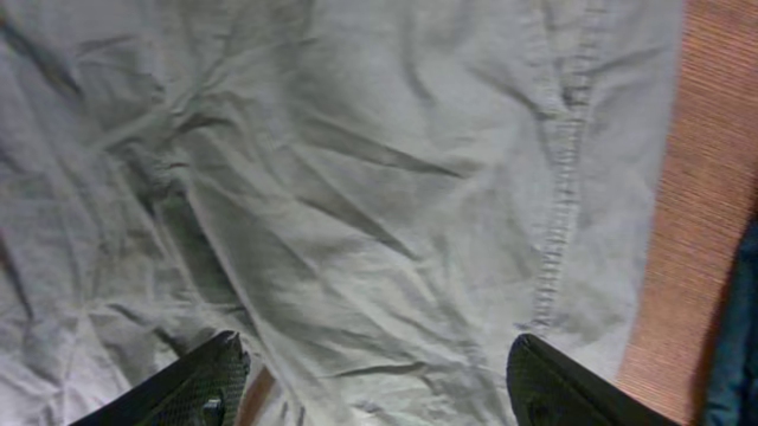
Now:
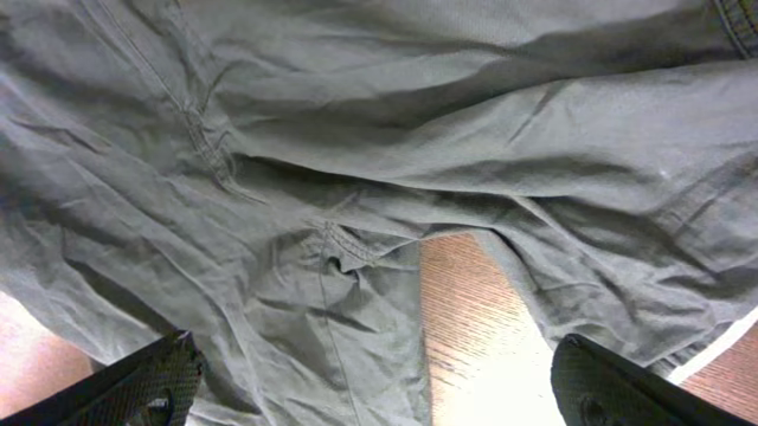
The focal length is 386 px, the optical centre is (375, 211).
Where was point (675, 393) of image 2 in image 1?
on the gripper
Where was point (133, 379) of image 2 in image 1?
on the gripper
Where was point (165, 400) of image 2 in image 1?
on the gripper
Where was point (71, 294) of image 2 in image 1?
out of view
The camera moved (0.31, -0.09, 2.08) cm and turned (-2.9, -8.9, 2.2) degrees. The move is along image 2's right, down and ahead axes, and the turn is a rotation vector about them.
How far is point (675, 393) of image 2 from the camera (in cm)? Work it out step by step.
In image 1: it moves with the camera, so can't triangulate
Estimated depth ≈ 6.4 cm
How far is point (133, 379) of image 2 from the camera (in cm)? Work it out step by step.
In image 1: it moves with the camera, so can't triangulate
Estimated depth ≈ 7.0 cm
